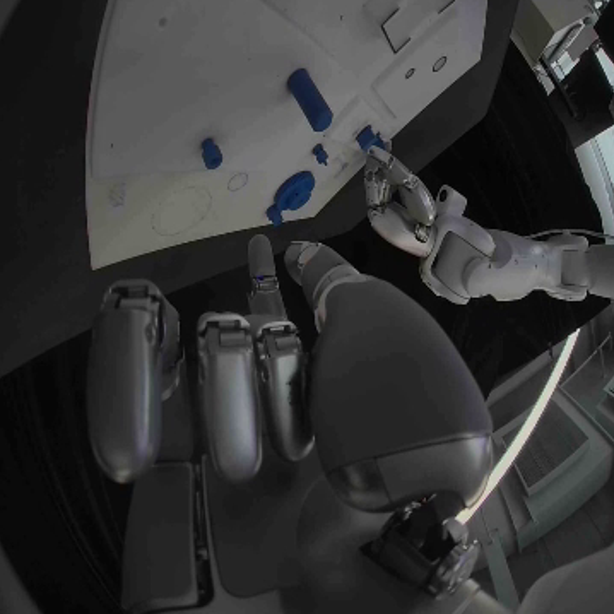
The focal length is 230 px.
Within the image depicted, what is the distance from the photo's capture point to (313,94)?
124 mm

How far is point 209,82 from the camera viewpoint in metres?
0.10

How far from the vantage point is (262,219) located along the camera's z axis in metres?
0.33

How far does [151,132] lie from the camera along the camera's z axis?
100 millimetres

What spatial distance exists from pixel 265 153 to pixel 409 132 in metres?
0.31

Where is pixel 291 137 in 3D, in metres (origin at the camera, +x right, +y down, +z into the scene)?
(-0.016, -0.127, 0.192)

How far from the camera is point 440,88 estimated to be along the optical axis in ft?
0.79

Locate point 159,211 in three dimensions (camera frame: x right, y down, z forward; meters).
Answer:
(-0.135, -0.068, 0.178)

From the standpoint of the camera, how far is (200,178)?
180 millimetres

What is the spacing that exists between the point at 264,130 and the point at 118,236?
0.493 ft

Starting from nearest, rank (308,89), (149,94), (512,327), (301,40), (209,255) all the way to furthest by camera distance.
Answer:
(149,94)
(301,40)
(308,89)
(209,255)
(512,327)

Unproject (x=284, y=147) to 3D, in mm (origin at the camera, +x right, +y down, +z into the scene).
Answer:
(-23, -123, 201)

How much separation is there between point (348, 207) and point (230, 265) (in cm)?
31.7

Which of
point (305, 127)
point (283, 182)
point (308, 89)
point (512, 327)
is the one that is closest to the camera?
point (308, 89)

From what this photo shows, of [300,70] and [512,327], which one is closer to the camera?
[300,70]

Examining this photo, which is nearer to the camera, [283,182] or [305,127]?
[305,127]

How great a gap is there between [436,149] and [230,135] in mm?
644

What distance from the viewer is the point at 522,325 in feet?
3.45

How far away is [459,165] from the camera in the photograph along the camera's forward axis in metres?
1.01

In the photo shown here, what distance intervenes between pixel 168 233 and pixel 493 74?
595 mm

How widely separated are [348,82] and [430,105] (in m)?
0.22

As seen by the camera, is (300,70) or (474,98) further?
(474,98)

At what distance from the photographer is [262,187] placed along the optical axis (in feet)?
0.83
